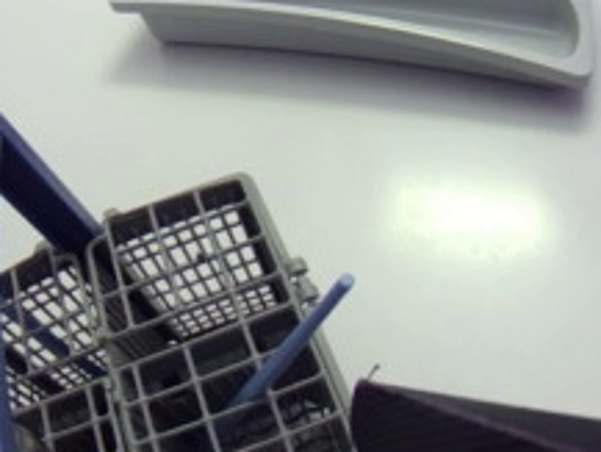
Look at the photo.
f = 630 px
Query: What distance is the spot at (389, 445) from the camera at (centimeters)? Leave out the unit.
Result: 9.6
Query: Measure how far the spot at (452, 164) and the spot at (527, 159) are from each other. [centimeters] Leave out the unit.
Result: 4.9
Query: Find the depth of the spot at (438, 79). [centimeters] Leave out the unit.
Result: 42.4
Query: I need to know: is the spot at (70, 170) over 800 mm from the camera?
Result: no
